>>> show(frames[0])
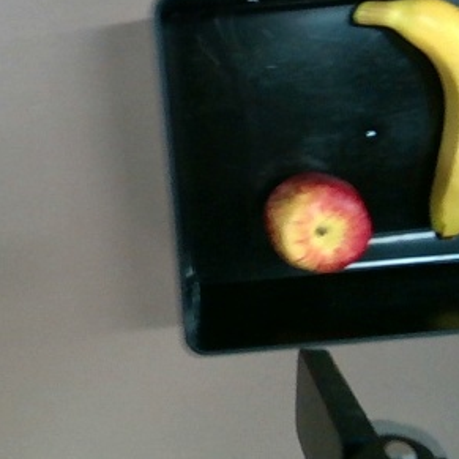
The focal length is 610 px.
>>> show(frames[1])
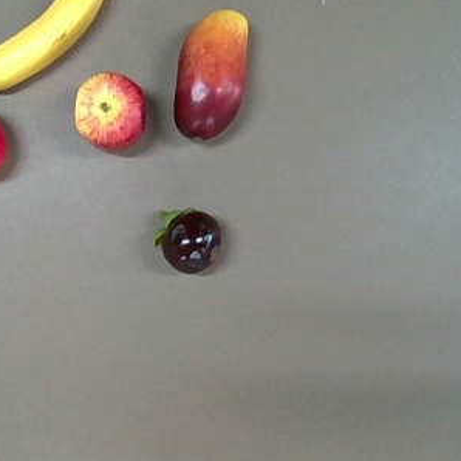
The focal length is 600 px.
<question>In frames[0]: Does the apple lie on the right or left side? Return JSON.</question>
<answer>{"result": "right"}</answer>
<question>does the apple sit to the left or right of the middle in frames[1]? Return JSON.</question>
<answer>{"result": "left"}</answer>
